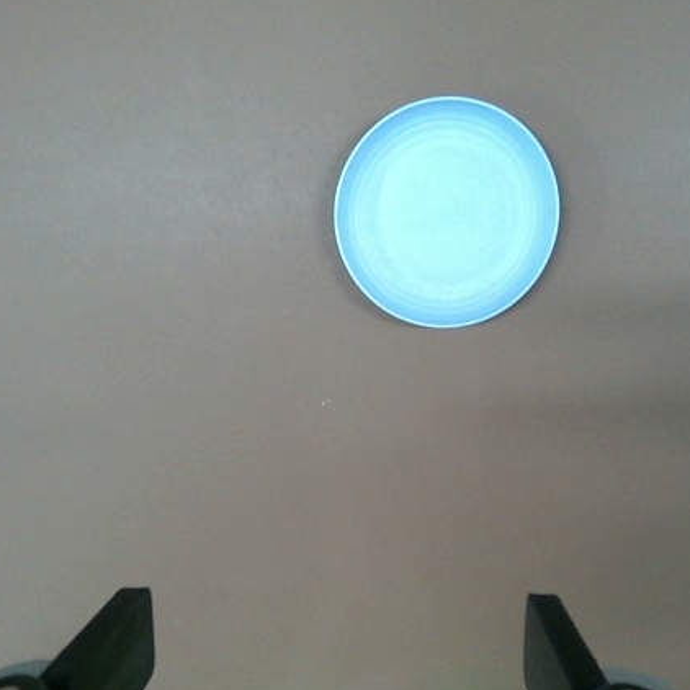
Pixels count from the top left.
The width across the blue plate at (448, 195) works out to 19.7 centimeters.
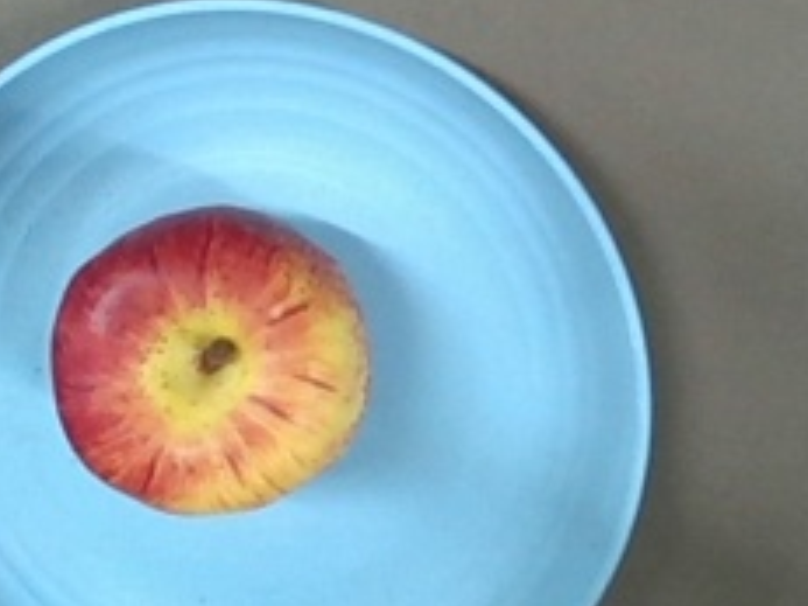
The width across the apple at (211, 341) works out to 6.7 centimeters.
